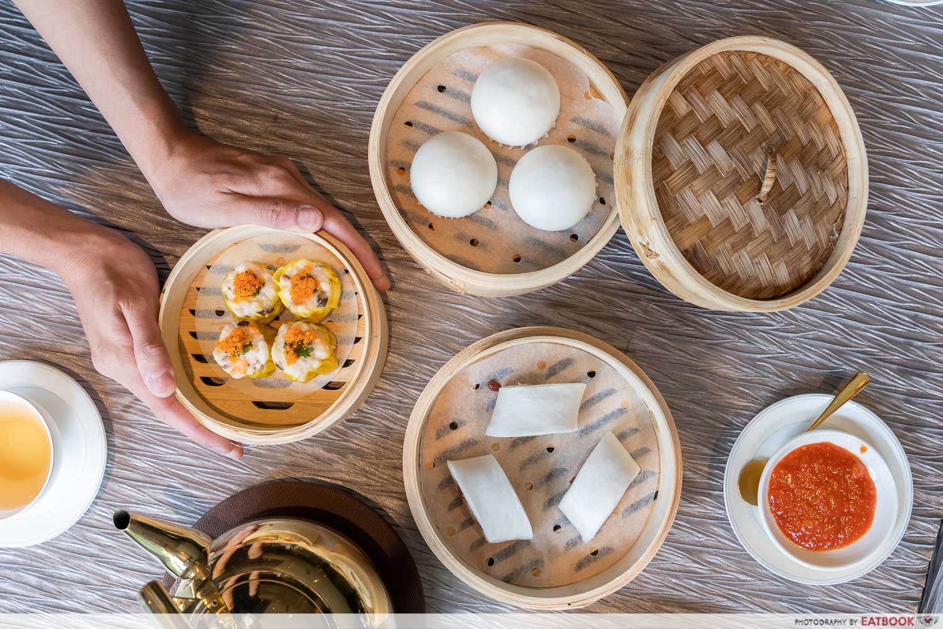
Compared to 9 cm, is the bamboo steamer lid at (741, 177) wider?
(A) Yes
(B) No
A
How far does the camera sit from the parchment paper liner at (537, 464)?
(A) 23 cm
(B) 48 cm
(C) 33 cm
B
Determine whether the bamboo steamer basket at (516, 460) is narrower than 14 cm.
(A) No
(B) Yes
A
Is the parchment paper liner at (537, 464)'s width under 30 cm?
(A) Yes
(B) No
A
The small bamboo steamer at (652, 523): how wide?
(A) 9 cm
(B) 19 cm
B
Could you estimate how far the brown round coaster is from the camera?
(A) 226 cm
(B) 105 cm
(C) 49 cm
C
